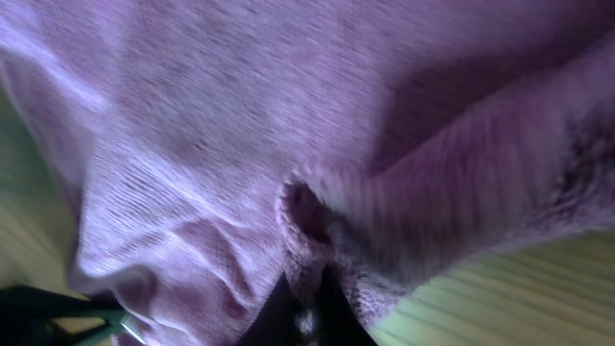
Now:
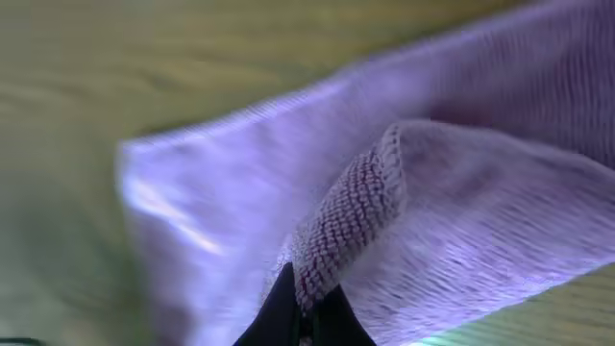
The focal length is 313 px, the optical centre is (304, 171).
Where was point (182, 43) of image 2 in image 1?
out of view
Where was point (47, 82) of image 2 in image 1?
out of view
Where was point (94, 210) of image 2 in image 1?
out of view
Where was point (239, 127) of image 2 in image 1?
out of view
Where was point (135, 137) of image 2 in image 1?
out of view
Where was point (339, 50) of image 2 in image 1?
out of view
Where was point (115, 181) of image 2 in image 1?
out of view
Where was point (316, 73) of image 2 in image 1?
out of view
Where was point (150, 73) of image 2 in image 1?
out of view
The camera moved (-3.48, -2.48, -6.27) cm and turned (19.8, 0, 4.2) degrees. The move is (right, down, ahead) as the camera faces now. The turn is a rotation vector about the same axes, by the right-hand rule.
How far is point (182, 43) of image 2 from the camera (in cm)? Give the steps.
In image 1: out of view, so can't triangulate
Depth ≈ 19.0 cm
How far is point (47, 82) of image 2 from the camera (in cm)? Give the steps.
In image 1: out of view, so can't triangulate
Depth ≈ 25.1 cm
